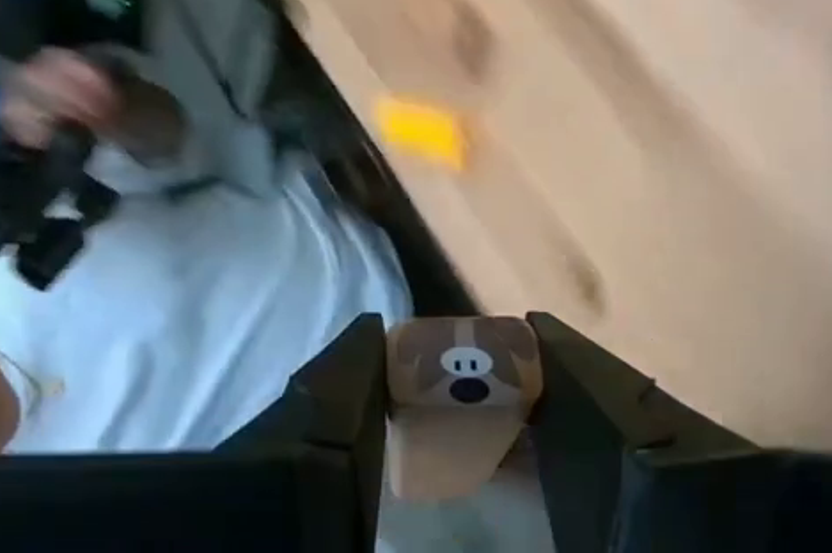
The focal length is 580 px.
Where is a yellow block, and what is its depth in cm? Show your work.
Position in the image: (421, 128)
Endpoints: (414, 152), (431, 106)
Apparent size = √((431 - 414)² + (152 - 106)²) = 49 px
Real size ≈ 3.1 cm
Depth = focal length × real size / apparent size = 580 × 3.1 / 49 = 36.7 cm
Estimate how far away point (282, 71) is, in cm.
50.1
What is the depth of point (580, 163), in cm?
28.8
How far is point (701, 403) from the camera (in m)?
0.27
